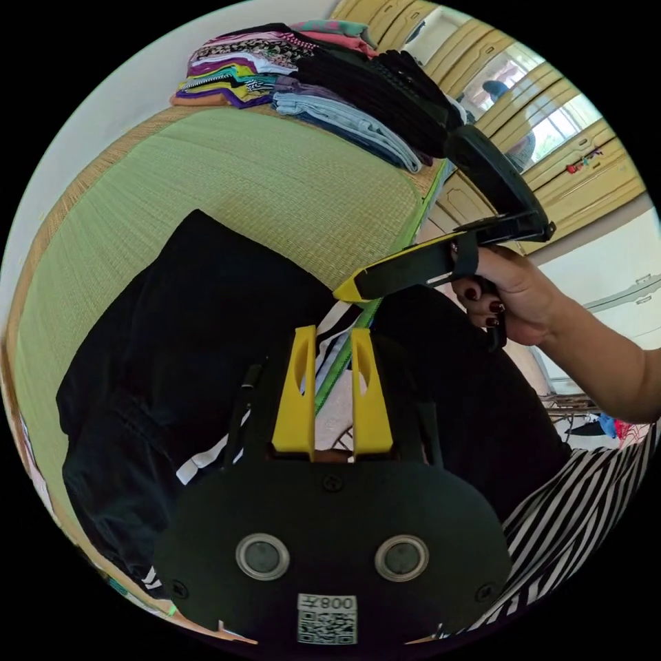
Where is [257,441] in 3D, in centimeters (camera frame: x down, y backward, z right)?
(3.9, -6.2, -2.9)

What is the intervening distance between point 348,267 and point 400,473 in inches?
10.06

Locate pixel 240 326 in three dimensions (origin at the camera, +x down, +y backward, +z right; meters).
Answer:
(-0.011, -0.188, -0.098)

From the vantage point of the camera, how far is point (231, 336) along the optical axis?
7.27 inches

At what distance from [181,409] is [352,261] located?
28.8cm

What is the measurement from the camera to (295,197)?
275 millimetres

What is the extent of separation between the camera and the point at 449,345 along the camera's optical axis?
215 mm

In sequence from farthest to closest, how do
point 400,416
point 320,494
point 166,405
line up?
point 166,405, point 400,416, point 320,494

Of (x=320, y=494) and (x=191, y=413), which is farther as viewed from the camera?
(x=191, y=413)

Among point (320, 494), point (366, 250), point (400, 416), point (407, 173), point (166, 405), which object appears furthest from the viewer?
point (407, 173)

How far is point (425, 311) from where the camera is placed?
0.771 feet

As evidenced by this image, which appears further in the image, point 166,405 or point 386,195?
point 386,195

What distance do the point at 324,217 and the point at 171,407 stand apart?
339 mm

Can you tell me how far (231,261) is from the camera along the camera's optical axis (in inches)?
7.55

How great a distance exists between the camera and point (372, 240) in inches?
11.45

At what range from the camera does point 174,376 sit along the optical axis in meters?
0.165

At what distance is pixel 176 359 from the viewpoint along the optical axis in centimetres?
16.9

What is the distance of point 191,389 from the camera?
0.169 meters

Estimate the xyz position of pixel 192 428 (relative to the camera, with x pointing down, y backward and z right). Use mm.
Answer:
(98, -161, -153)

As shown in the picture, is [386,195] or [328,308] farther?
[386,195]

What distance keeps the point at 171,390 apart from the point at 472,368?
1.147 feet

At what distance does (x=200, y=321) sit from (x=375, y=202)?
0.362 metres

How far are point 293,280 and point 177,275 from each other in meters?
0.144
